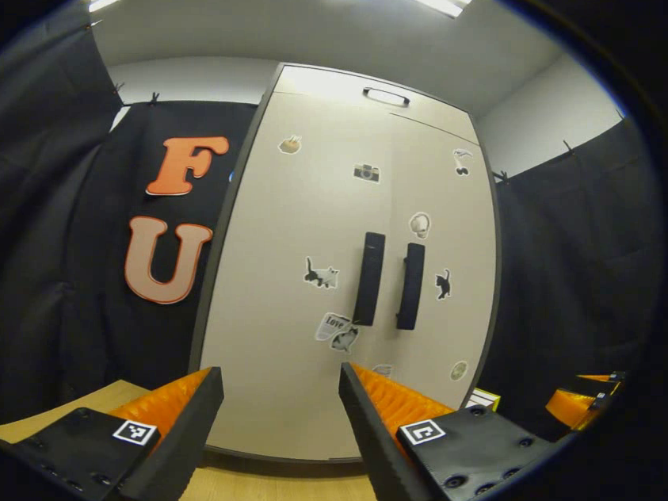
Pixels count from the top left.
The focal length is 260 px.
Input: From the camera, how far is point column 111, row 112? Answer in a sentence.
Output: The camera is separated from point column 111, row 112 by 67.7 centimetres.
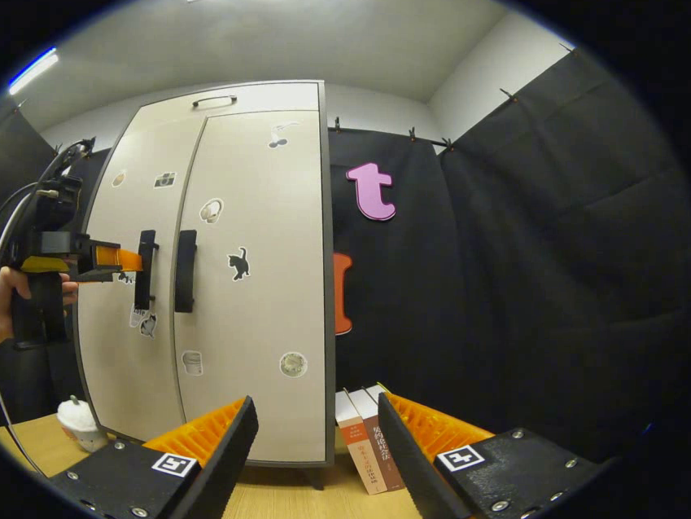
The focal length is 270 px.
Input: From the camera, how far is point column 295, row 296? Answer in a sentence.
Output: The camera is separated from point column 295, row 296 by 40.9 centimetres.
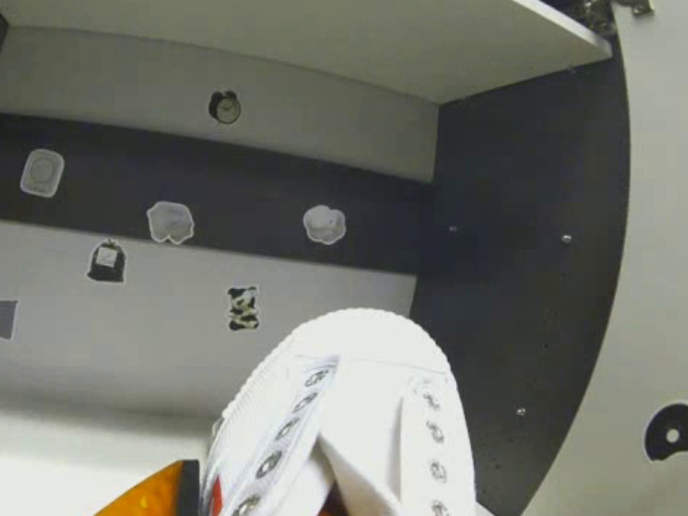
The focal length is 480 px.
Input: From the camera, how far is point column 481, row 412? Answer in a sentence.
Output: The camera is separated from point column 481, row 412 by 41.0 centimetres.
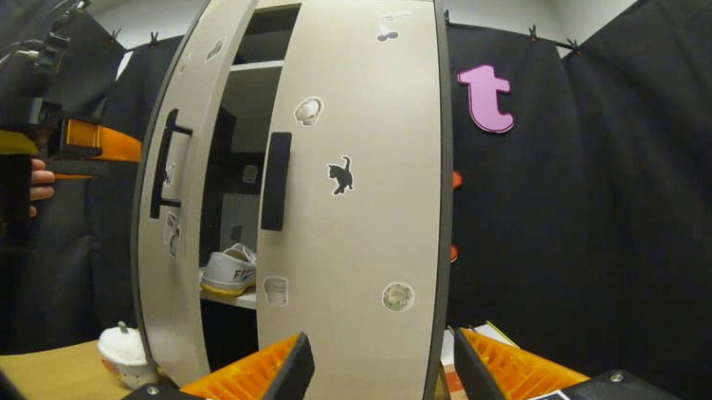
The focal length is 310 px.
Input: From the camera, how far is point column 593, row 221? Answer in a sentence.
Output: The camera is separated from point column 593, row 221 by 71.7 centimetres.
